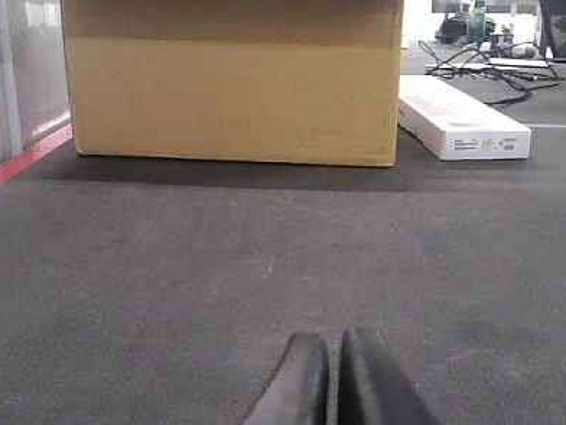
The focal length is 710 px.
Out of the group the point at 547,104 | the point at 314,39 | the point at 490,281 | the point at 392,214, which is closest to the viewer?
the point at 490,281

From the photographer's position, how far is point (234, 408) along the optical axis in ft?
1.469

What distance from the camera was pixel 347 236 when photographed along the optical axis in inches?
29.05

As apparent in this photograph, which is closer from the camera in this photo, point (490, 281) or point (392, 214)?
point (490, 281)

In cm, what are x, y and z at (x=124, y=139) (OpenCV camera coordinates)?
(-21.8, -10.2, 101.6)

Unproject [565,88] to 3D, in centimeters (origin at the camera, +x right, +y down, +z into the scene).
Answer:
(71.2, -31.2, 175.4)

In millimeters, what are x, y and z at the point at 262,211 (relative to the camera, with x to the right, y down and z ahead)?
(-23, -1, 816)

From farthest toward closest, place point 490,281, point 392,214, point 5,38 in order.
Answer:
point 5,38 → point 392,214 → point 490,281

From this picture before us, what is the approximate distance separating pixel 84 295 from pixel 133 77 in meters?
0.454

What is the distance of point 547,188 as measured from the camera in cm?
90.8

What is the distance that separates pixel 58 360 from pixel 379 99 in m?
0.596

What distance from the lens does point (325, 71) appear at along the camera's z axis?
957 millimetres

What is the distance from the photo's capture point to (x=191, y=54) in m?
0.963

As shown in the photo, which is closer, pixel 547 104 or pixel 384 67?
pixel 384 67

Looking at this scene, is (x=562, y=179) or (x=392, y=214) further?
(x=562, y=179)

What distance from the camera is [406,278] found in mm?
638

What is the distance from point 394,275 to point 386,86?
1.286 feet

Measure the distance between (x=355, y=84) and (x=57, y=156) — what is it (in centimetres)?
43.4

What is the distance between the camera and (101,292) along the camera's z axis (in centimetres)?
60.9

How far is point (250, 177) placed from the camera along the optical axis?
949 millimetres

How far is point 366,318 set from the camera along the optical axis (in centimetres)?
56.2

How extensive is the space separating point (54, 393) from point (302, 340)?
1.296ft

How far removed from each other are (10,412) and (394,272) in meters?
0.338
